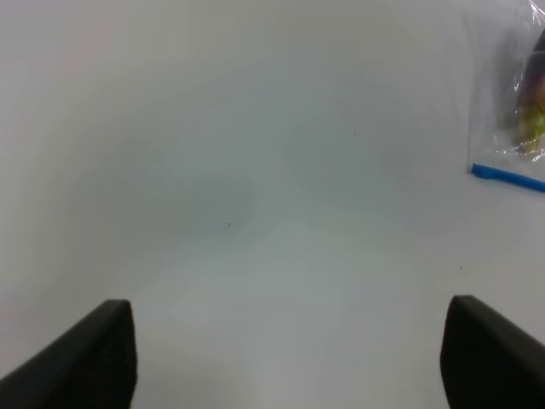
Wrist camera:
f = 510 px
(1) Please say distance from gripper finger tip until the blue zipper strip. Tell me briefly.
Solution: Around 376 mm, I'd say.
